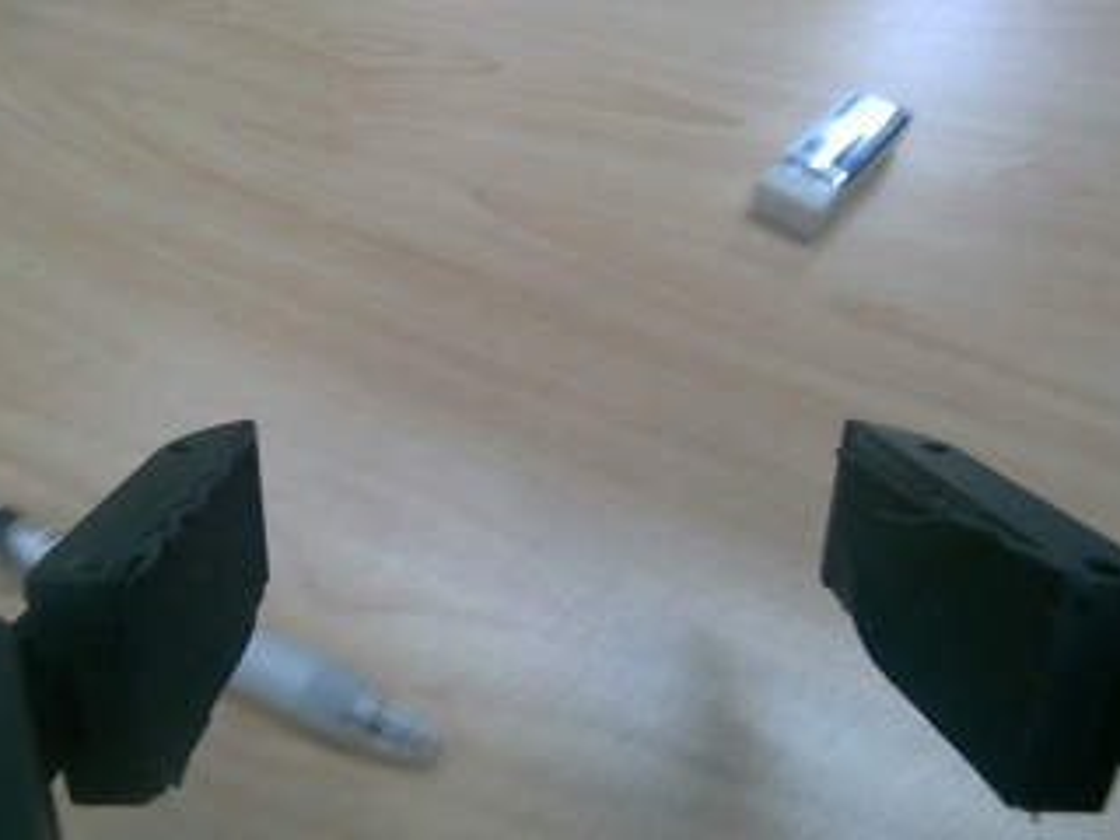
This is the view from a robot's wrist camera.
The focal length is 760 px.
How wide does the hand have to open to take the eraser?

1.8 centimeters

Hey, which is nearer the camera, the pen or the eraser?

The pen

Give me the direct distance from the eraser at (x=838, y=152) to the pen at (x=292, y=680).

16.8 centimeters

